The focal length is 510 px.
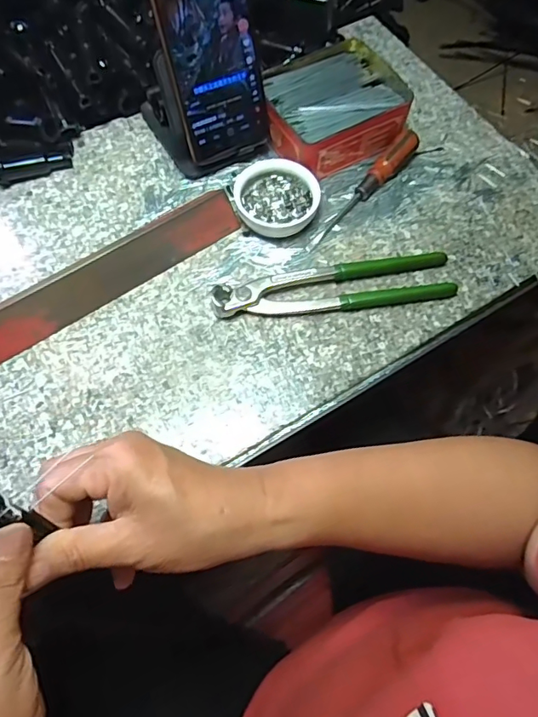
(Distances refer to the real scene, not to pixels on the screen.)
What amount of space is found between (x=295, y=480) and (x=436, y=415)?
73.5cm

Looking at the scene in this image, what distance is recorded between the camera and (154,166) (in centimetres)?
48.0

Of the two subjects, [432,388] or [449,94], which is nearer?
[449,94]

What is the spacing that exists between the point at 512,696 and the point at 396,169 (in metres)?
0.406

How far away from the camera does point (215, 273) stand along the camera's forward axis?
43.3 cm

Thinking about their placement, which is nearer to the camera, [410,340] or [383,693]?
[383,693]

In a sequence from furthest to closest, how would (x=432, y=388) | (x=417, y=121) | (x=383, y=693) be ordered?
(x=432, y=388)
(x=417, y=121)
(x=383, y=693)

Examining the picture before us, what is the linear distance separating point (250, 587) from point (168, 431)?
18.50 inches

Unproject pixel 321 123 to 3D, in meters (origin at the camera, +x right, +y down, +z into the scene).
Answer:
(0.048, -0.214, 0.460)

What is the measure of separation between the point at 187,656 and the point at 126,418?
0.265m

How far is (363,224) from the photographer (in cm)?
45.7

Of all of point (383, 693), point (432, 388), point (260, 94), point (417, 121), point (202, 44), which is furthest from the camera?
point (432, 388)

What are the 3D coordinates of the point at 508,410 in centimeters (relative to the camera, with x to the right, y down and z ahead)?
(44.3, 9.5, 93.5)

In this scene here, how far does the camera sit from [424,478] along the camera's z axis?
0.283 meters

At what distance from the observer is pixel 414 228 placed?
459mm

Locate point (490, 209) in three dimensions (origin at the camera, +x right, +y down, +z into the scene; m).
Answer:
(0.207, -0.139, 0.471)

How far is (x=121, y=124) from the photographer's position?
1.654 ft

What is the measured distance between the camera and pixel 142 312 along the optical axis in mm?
415

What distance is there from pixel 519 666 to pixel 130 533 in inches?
7.81

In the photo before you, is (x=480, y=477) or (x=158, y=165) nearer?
(x=480, y=477)

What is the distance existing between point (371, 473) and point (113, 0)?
50.0 cm

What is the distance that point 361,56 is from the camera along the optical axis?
1.625 ft

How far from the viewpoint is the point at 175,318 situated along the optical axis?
414 mm
